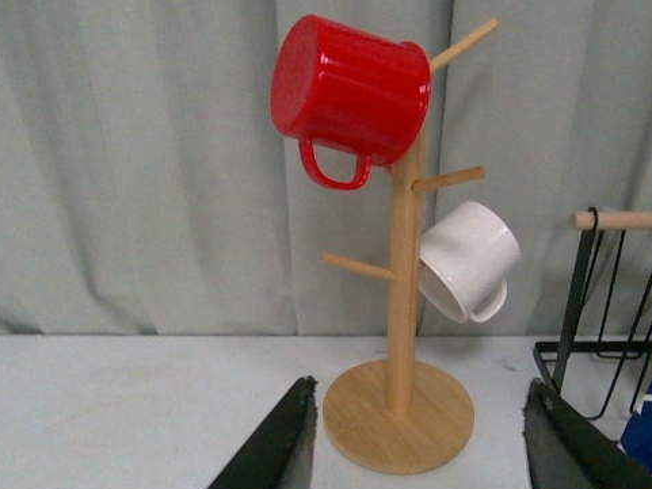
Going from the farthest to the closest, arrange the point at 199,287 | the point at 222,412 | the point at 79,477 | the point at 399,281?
the point at 199,287, the point at 222,412, the point at 79,477, the point at 399,281

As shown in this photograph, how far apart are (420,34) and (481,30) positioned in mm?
61

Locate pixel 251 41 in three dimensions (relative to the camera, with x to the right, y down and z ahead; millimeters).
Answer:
(-53, -146, 399)

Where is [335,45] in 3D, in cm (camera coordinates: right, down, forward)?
(0.5, -9.9, 27.4)

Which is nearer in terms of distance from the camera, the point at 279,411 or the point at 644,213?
the point at 279,411

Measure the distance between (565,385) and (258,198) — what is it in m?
0.32

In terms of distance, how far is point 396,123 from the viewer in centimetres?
29.1

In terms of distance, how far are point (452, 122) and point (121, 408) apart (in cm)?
36.6

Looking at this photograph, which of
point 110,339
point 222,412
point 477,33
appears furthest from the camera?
point 110,339

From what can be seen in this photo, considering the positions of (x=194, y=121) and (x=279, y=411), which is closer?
(x=279, y=411)

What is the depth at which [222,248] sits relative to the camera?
48.5cm

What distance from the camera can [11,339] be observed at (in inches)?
22.62

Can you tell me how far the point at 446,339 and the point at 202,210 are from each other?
10.59 inches

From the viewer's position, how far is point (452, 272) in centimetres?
36.8

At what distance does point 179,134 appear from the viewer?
16.81 inches

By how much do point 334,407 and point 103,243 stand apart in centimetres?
25.1

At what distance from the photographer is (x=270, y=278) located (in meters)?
0.50

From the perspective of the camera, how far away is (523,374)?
19.19 inches

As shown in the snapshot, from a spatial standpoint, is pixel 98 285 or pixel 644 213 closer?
pixel 644 213

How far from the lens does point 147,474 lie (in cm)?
40.8

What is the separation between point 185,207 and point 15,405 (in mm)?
233

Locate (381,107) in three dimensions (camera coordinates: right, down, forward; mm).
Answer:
(29, -71, 284)

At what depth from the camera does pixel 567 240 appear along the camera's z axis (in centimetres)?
46.3
